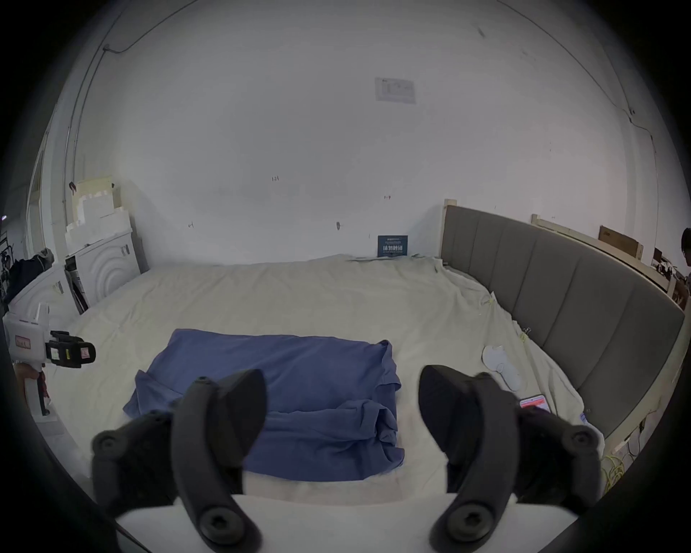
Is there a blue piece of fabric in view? Yes, there is.
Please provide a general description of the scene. The photo shows a bed seen through a wide-angle lens, with a piece of folded fabric lying on its pale cover. A padded headboard stands on the right, and a plain white wall rises behind the bed. Dark gripper parts are visible in the foreground, and another device is partly visible at the left edge.
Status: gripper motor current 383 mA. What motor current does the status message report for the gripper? The reported gripper motor current is 383 mA.
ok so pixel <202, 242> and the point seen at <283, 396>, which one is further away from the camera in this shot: pixel <202, 242>
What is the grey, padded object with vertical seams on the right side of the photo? A headboard.
